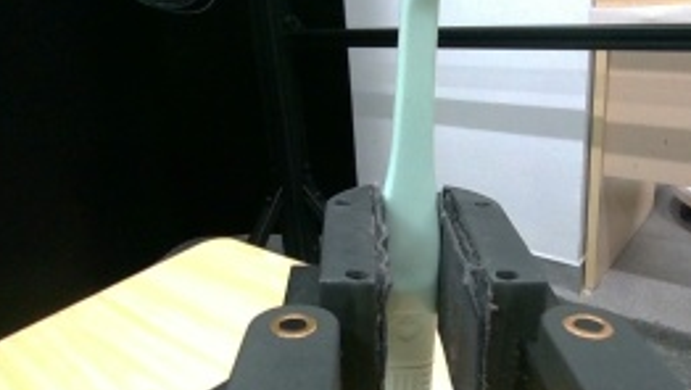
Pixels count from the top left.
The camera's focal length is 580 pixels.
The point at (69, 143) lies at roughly 124.8 cm from the camera.
